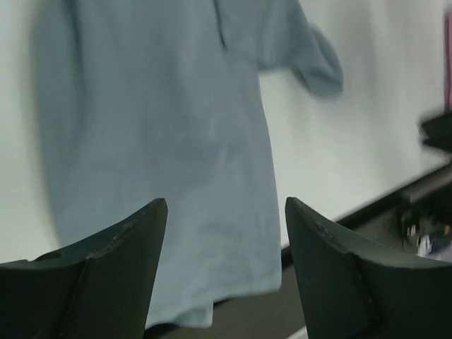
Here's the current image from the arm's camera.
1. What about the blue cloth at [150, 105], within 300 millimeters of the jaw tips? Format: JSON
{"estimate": true}
